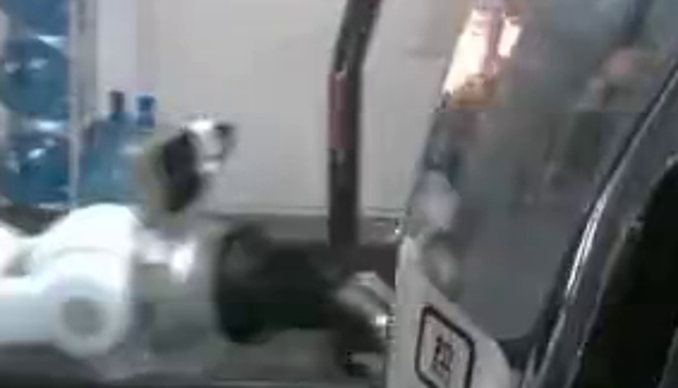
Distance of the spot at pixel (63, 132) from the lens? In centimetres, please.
approx. 224.5 centimetres

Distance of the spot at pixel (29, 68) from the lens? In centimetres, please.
approx. 220.3 centimetres

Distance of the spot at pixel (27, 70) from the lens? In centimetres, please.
approx. 220.4 centimetres

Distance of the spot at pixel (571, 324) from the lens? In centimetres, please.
approx. 18.5 centimetres

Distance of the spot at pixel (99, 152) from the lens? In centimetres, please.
approx. 226.0 centimetres

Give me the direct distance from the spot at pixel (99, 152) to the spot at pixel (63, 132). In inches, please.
approx. 4.6 inches

